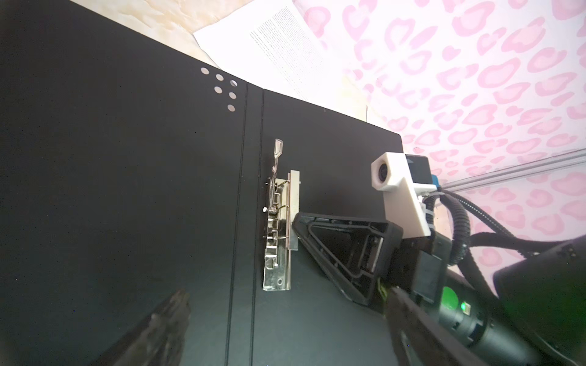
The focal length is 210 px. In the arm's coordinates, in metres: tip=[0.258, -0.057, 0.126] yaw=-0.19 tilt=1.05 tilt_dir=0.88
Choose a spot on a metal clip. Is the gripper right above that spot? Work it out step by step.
Metal clip: at (281, 209)
Going straight down, the gripper lands at: (202, 290)
Offset right in the picture ~ 0.057 m
Offset up in the picture ~ 0.068 m
Picture right, in the arm's axes = (cos(yaw), sin(yaw)) = (cos(-0.19), sin(-0.19)) = (0.982, -0.189)
Picture up, in the arm's axes = (-sin(yaw), cos(yaw)) = (0.189, 0.982)
Move = offset right * picture right + offset up * picture up = 0.057 * (0.982, -0.189) + 0.068 * (0.189, 0.982) = (0.069, 0.056) m
Goal = tip + move = (0.258, -0.057) + (0.069, 0.056) = (0.327, -0.001) m
Distance to move = sqrt(0.069**2 + 0.056**2) = 0.089 m
Lined up (within 0.02 m)? 0.089 >= 0.02, so no
